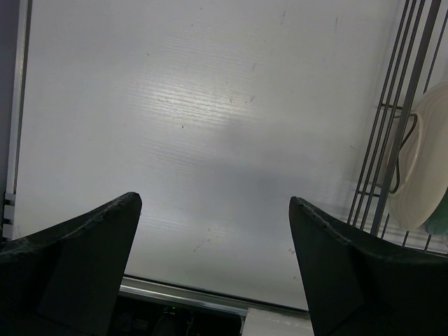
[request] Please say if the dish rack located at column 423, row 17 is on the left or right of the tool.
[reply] right
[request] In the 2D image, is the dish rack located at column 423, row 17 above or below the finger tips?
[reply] Above
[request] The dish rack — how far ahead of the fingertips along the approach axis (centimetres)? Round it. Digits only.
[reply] 26
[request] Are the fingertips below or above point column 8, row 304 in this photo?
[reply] Above
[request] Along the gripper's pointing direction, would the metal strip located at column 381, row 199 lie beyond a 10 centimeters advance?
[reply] No
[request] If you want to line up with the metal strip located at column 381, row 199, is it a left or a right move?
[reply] right
